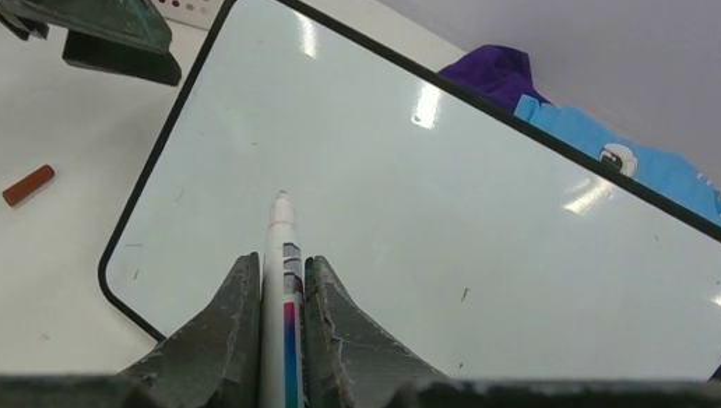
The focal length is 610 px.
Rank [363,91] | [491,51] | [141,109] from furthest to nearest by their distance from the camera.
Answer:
[491,51] > [141,109] > [363,91]

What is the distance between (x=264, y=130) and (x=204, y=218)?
0.204ft

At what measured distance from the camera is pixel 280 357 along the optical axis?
111mm

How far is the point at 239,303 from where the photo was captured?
0.107 meters

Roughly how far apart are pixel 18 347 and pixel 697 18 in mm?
642

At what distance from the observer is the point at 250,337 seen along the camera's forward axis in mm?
96

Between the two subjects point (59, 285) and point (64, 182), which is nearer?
point (59, 285)

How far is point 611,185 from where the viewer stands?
0.281 m

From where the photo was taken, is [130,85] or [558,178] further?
[130,85]

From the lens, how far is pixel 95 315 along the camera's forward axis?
1.214 ft

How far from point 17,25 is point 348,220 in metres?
0.198

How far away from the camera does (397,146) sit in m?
0.306

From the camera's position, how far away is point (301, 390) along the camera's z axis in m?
0.105

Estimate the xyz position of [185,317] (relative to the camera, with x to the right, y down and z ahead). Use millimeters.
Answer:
(-103, 67, 345)

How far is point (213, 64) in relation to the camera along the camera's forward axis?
0.330 metres

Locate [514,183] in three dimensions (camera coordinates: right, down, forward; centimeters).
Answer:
(7.1, -1.0, 29.2)

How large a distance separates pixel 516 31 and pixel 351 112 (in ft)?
1.487

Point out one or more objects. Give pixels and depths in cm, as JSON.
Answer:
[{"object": "white marker", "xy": [278, 281], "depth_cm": 13.8}]
